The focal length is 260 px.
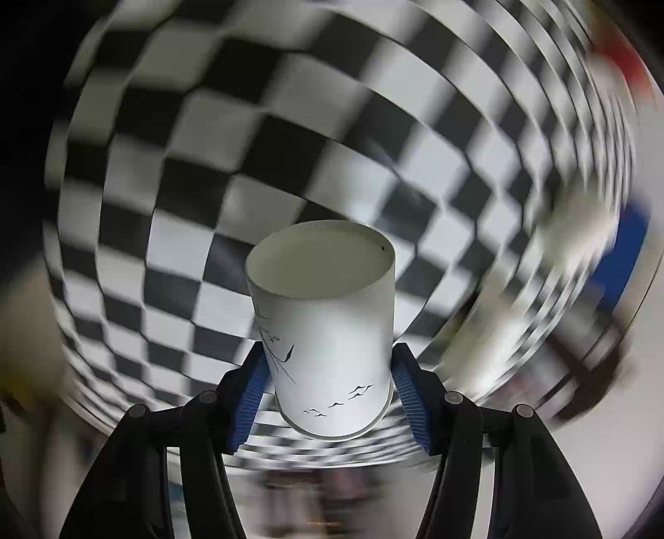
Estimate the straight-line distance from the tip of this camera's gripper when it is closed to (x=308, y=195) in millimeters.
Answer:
84

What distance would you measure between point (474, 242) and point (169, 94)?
22.1cm

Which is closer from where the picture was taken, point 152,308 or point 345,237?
point 345,237

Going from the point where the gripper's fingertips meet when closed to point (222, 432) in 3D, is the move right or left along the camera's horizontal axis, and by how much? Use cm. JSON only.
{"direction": "left", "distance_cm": 3.5}

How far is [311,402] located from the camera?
9.6 centimetres

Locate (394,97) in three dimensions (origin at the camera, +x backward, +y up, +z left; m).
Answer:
(-0.107, 0.098, -0.034)

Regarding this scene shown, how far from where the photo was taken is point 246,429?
0.076 meters

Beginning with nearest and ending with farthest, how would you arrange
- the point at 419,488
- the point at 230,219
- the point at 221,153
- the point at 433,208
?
1. the point at 221,153
2. the point at 230,219
3. the point at 433,208
4. the point at 419,488

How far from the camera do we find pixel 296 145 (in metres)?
0.115

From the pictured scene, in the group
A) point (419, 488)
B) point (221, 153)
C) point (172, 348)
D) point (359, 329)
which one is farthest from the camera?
point (419, 488)

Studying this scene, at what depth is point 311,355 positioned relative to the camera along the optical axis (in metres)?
0.082

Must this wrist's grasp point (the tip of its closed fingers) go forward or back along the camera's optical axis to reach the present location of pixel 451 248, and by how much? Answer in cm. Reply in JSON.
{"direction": "forward", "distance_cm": 4.2}

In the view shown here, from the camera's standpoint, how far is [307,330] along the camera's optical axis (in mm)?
77

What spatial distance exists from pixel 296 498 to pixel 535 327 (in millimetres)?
1648

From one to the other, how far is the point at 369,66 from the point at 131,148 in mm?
132

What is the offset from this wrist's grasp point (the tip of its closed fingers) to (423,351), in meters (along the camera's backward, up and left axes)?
(-0.109, -0.034, -0.093)

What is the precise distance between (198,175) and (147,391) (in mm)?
226

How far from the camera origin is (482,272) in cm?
19.3

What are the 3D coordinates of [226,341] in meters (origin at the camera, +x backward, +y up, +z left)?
(-0.178, -0.045, 0.078)

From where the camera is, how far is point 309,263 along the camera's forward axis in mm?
85

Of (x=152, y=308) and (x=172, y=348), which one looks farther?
(x=172, y=348)

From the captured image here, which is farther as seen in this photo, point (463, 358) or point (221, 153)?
point (463, 358)

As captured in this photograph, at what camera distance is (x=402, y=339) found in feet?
0.717

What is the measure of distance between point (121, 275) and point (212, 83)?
0.130 metres

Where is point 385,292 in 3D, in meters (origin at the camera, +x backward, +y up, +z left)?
(-0.081, -0.004, -0.018)

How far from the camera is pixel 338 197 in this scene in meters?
0.136

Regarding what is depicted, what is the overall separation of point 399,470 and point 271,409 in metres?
2.748
